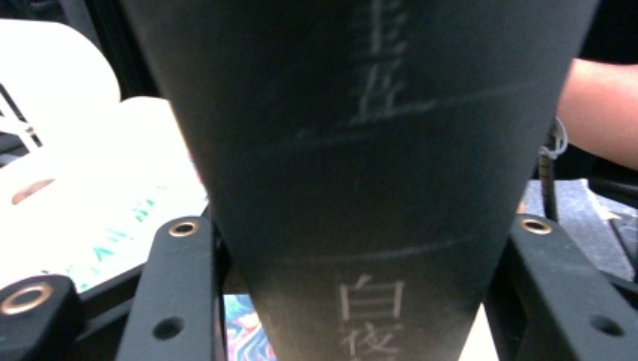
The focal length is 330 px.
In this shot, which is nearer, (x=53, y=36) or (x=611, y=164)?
(x=53, y=36)

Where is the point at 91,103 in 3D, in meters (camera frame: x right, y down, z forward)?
(-0.205, -0.070, 0.291)

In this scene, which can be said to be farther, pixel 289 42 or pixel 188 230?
pixel 188 230

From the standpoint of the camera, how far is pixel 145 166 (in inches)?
15.86

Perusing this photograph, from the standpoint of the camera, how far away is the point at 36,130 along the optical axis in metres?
0.355

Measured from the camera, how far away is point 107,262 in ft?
0.942

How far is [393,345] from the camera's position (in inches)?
2.69

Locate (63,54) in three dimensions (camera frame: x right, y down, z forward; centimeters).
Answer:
(-21.0, -10.4, 26.7)

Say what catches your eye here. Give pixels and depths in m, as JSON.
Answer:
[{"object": "black book", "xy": [376, 187], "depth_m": 0.045}]

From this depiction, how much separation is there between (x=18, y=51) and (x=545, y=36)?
400mm

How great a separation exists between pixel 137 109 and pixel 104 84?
27.6 centimetres

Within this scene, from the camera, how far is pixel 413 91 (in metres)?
0.038

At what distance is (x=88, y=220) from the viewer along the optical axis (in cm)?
32.8

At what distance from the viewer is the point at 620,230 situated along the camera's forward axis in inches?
43.60

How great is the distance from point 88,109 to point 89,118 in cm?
1.1

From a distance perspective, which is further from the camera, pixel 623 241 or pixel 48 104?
pixel 623 241

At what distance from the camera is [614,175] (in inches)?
12.52
